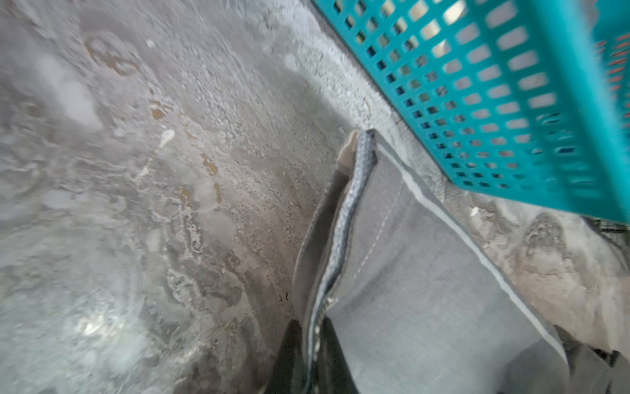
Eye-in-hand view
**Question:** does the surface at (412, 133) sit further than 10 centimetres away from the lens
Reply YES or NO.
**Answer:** YES

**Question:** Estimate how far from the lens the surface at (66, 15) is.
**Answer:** 9.9 centimetres

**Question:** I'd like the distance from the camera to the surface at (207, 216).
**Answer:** 12.1 centimetres

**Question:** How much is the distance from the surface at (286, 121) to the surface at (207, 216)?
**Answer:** 7.1 centimetres

